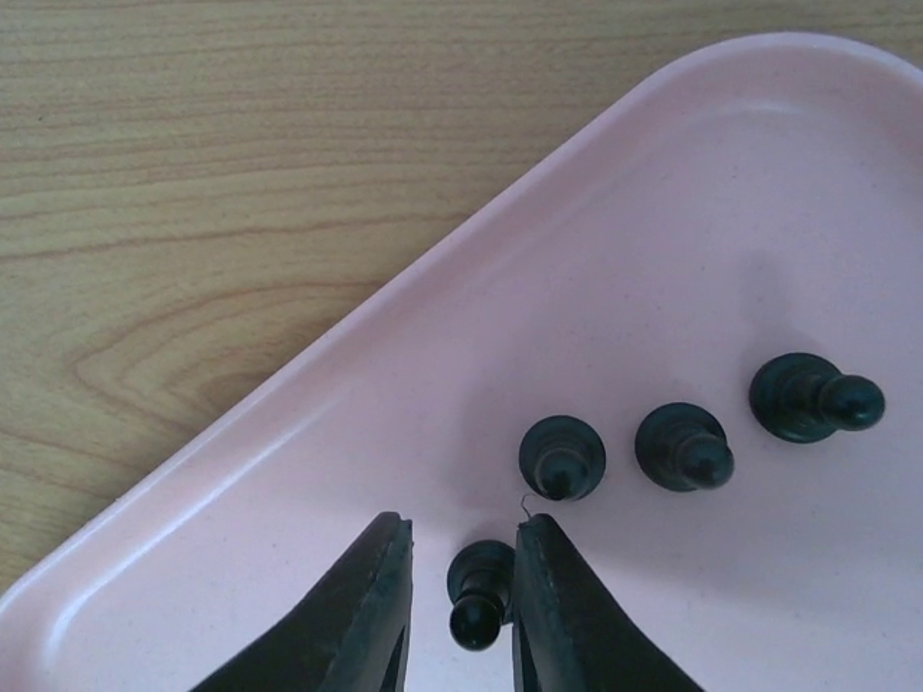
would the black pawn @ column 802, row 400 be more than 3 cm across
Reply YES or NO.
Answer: NO.
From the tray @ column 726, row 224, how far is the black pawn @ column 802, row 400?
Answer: 3.4 cm.
